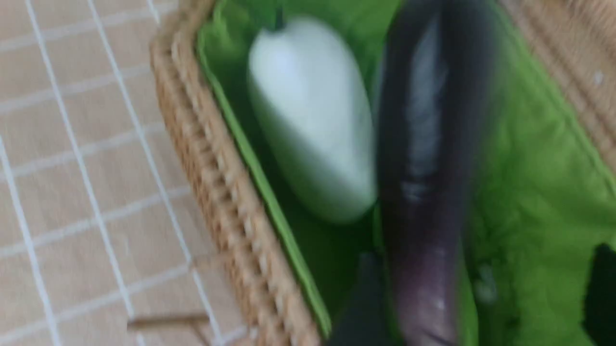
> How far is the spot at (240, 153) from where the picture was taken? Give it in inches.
6.5
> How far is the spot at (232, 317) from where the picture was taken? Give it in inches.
10.6
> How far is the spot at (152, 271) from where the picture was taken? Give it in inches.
10.7
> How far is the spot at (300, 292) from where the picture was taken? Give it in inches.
5.7
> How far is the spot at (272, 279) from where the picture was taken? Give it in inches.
5.7
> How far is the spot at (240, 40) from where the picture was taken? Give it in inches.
7.7
